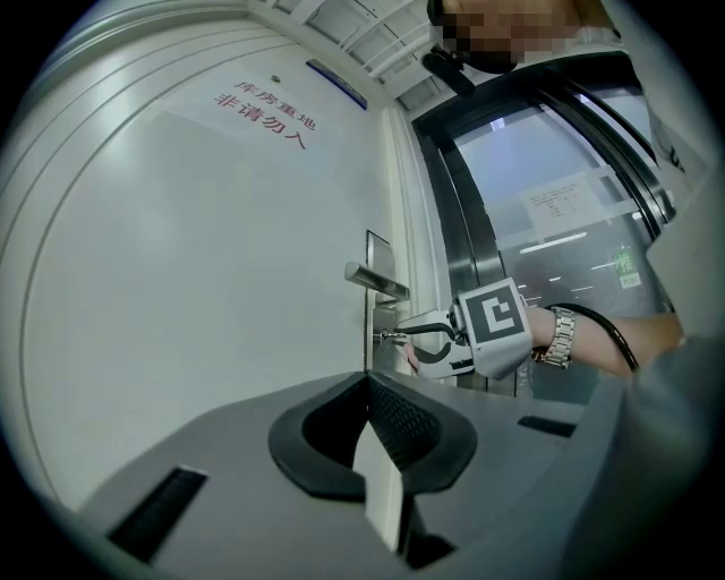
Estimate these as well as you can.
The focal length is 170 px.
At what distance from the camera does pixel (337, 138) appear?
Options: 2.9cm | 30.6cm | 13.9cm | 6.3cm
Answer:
30.6cm
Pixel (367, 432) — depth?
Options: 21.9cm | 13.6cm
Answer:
21.9cm
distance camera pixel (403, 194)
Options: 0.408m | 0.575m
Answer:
0.408m
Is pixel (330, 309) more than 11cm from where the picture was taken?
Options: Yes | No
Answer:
Yes
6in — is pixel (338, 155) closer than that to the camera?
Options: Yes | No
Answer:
No
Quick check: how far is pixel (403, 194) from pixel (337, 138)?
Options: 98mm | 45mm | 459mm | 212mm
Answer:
212mm
